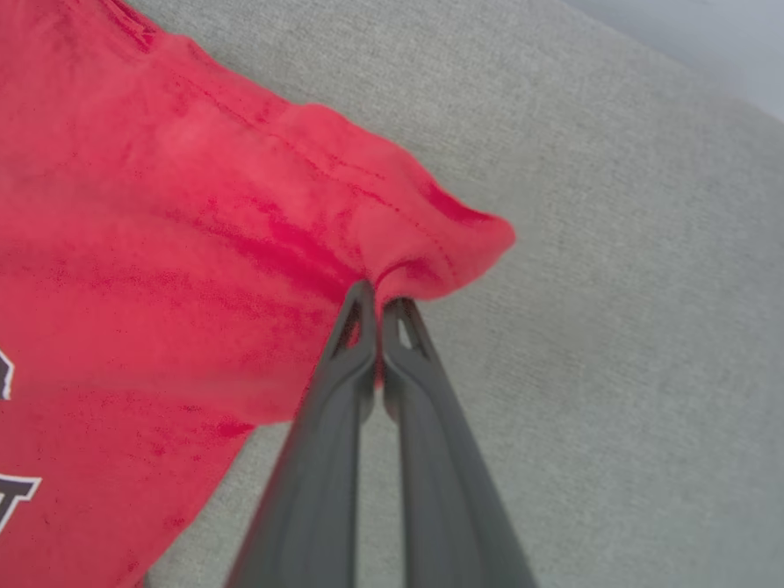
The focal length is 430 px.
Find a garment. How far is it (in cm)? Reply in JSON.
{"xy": [32, 176], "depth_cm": 17.7}
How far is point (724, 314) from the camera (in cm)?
23.5
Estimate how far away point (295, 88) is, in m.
0.203
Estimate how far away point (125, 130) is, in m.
0.182
